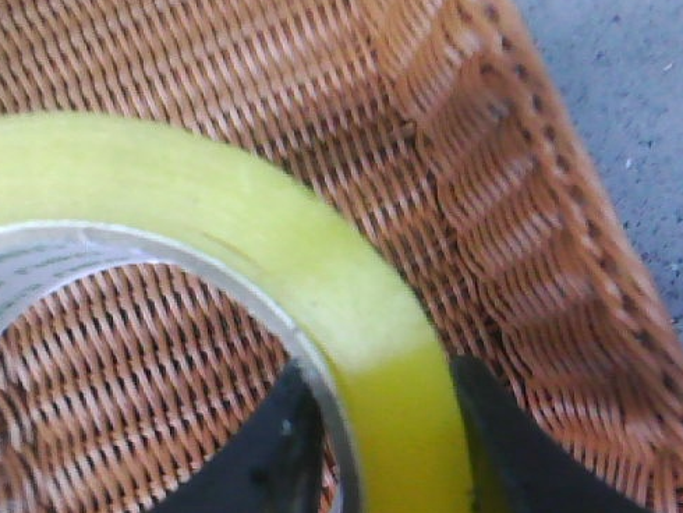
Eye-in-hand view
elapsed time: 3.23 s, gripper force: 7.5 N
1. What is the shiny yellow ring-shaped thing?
A roll of tape
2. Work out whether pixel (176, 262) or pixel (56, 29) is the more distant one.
Pixel (56, 29).
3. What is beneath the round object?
A woven brown basket is beneath it.
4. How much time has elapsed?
3.23 s
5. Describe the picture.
A roll of yellow tape is seen close up over a brown wicker basket on a grey speckled surface, with dark gripper fingers at the bottom.
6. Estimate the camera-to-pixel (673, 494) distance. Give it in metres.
0.188 m.
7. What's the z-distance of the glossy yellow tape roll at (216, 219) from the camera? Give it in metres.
0.094 m.
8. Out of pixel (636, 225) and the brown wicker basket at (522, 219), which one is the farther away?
Pixel (636, 225).
